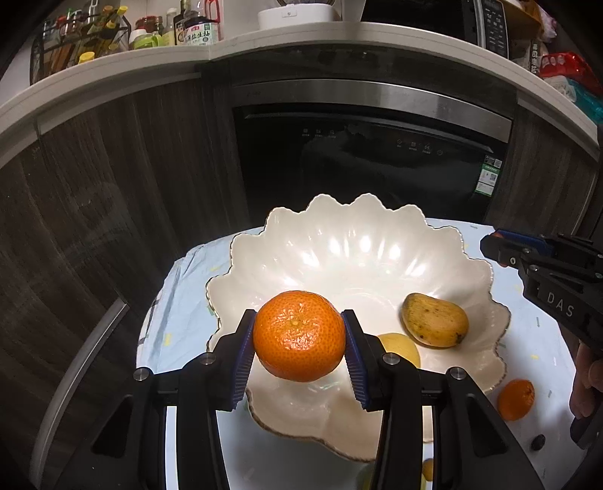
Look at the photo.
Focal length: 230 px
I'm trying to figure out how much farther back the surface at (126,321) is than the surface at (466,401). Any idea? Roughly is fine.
29 centimetres.
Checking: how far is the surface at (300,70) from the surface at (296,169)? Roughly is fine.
22 centimetres.
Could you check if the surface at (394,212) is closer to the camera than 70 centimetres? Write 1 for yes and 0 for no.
1
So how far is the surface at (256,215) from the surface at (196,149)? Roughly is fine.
26 centimetres.
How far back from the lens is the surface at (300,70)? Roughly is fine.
33 centimetres.
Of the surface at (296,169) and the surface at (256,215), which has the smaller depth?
The surface at (296,169).
